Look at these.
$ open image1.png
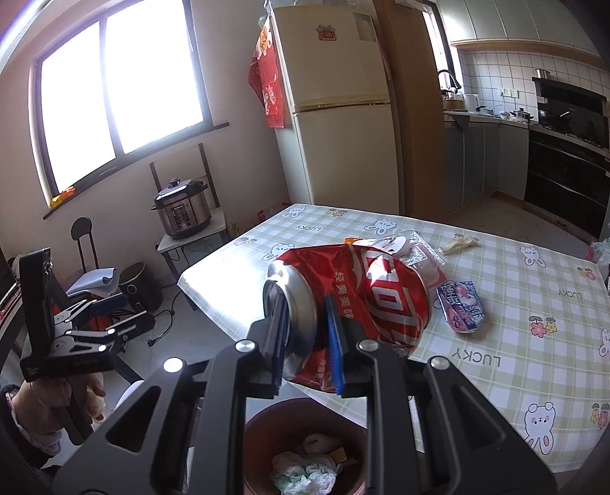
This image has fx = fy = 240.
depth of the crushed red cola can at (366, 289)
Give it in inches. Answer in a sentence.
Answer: The depth is 4.9 in.
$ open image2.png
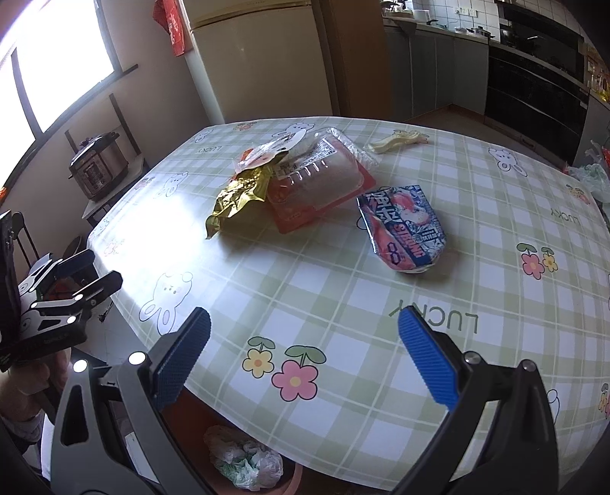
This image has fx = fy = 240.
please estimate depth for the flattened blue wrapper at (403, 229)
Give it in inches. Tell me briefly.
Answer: Estimated at 9.3 in.
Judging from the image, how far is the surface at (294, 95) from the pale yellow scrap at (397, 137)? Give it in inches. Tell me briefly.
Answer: Straight line: 23.8 in.
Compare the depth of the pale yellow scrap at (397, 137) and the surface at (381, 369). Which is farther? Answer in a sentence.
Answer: My answer is the pale yellow scrap at (397, 137).
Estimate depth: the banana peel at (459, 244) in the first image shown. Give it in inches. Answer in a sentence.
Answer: The camera is 20.1 in from the banana peel at (459, 244) in the first image shown.
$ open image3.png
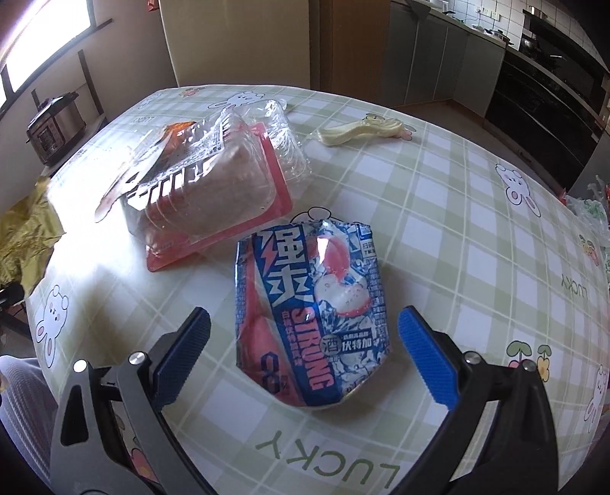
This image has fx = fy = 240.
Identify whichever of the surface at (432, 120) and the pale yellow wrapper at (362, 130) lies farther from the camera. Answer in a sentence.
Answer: I think the surface at (432, 120).
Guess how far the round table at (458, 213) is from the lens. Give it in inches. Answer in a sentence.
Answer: The camera is 7.8 in from the round table at (458, 213).
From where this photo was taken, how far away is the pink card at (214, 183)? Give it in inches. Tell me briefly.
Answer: Estimated at 5.7 in.
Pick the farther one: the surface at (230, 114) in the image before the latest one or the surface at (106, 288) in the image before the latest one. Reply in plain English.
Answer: Probably the surface at (230, 114) in the image before the latest one.
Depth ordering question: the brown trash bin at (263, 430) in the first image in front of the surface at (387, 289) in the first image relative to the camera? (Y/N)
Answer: N.
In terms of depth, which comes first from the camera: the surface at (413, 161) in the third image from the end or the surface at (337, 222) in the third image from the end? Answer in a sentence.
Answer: That's the surface at (337, 222) in the third image from the end.
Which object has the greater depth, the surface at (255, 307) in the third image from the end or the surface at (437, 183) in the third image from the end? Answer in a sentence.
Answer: That's the surface at (437, 183) in the third image from the end.
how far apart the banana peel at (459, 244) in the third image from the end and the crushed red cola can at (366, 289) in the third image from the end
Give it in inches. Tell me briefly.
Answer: Approximately 21.0 in.
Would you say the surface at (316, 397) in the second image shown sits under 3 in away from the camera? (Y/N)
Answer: N.
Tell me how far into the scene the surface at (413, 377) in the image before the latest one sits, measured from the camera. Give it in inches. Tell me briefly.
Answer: 6.3 in or so.
